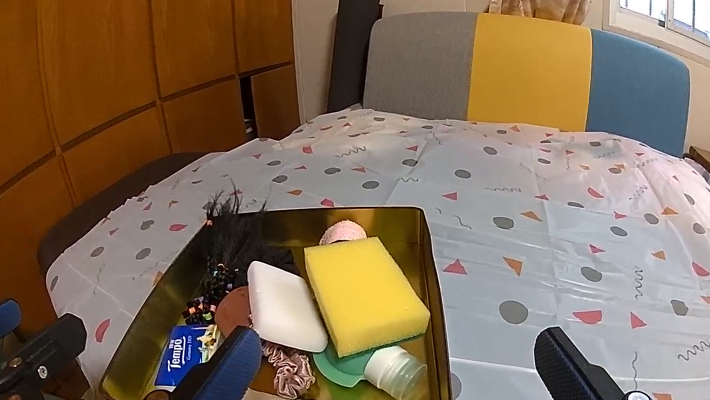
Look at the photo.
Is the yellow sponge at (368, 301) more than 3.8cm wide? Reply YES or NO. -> YES
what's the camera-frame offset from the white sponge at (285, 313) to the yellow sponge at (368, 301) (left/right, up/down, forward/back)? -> 6.4cm right, 1.2cm up and 0.2cm back
